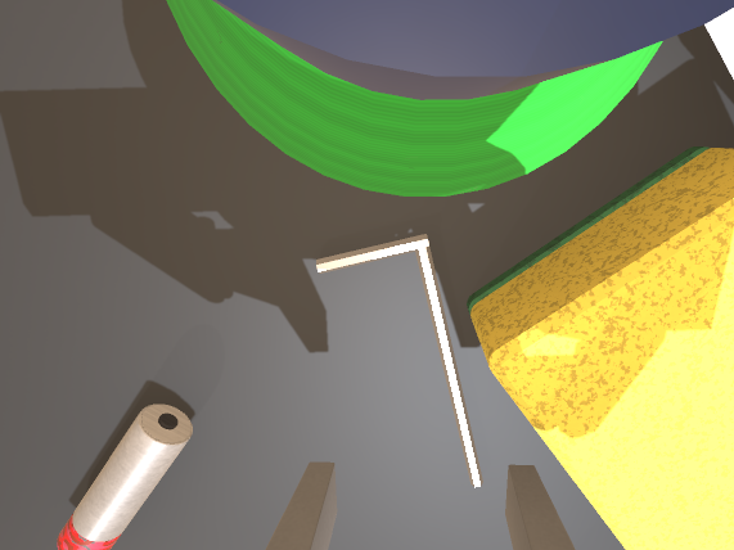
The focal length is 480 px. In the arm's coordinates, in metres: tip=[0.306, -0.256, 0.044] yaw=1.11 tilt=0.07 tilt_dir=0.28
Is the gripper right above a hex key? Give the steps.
Hex key: pixel (437, 321)
Spot straight below the gripper: (415, 392)
Error right in the image ≈ 0.005 m
Error up in the image ≈ 0.023 m
Image right, in the arm's axes = (cos(yaw), sin(yaw)) = (cos(1.11), sin(1.11)) = (0.445, 0.896)
Image up, in the arm's axes = (-sin(yaw), cos(yaw)) = (-0.896, 0.445)
Move = error right * image right + error up * image up = 0.005 * (0.445, 0.896) + 0.023 * (-0.896, 0.445) = (-0.018, 0.015) m
New position = tip + move = (0.306, -0.256) + (-0.018, 0.015) = (0.288, -0.241) m
Length of the move = sqrt((-0.018)^2 + 0.015^2) = 0.023 m
Lined up (within 0.02 m)? 0.023 >= 0.02, so no
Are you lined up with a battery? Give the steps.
Battery: pixel (125, 483)
Spot straight below the gripper: (415, 392)
Error right in the image ≈ -0.075 m
Error up in the image ≈ -0.017 m
Image right, in the arm's axes = (cos(yaw), sin(yaw)) = (cos(1.11), sin(1.11)) = (0.445, 0.896)
Image up, in the arm's axes = (-sin(yaw), cos(yaw)) = (-0.896, 0.445)
Move = error right * image right + error up * image up = -0.075 * (0.445, 0.896) + (-0.017) * (-0.896, 0.445) = (-0.018, -0.075) m
New position = tip + move = (0.306, -0.256) + (-0.018, -0.075) = (0.288, -0.331) m
Length of the move = sqrt((-0.018)^2 + (-0.075)^2) = 0.077 m
Lined up (within 0.02 m)? 0.077 >= 0.02, so no
